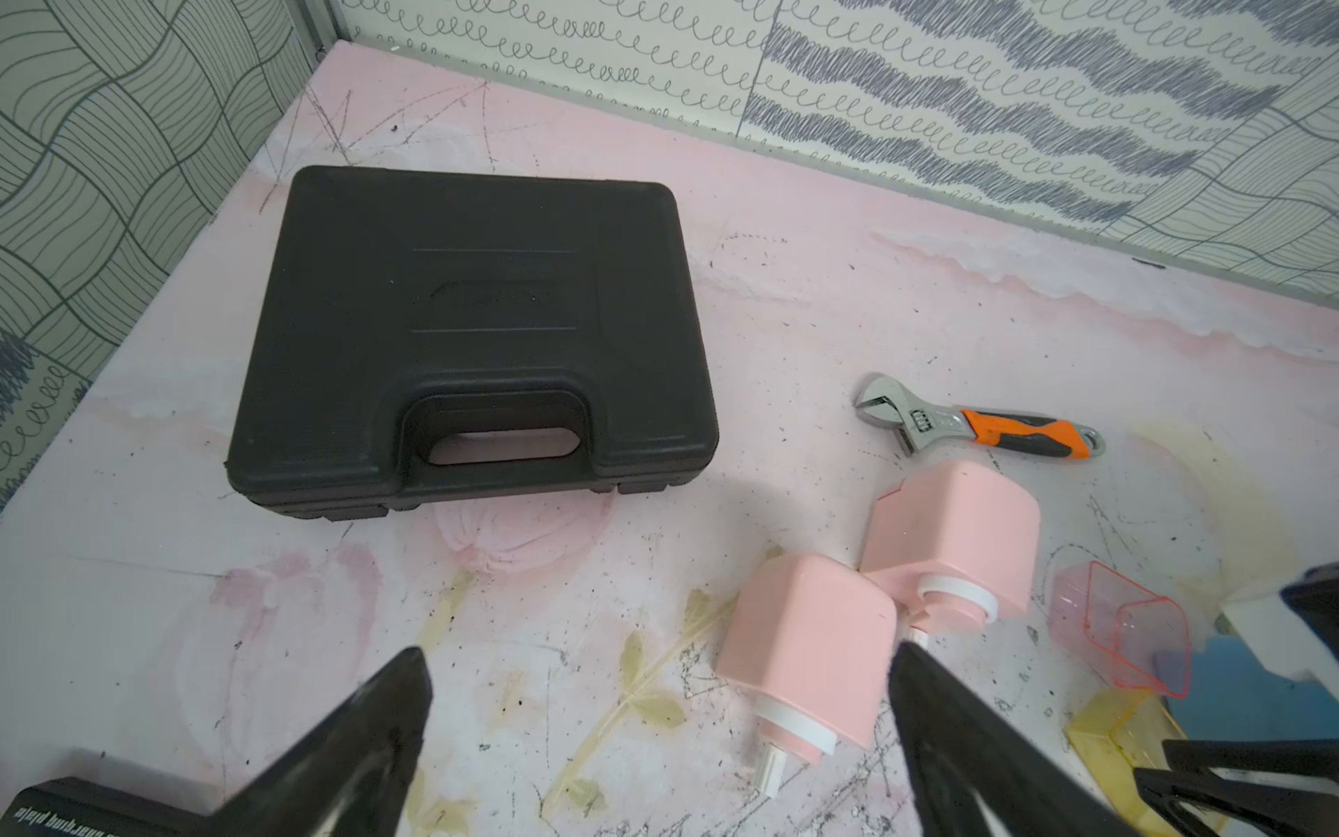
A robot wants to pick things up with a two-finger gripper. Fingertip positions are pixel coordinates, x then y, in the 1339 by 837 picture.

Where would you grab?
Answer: [[727, 607], [880, 696]]

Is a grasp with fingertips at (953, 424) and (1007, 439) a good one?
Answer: No

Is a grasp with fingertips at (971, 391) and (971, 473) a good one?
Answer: Yes

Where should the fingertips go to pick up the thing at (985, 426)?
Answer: [[975, 403], [985, 461]]

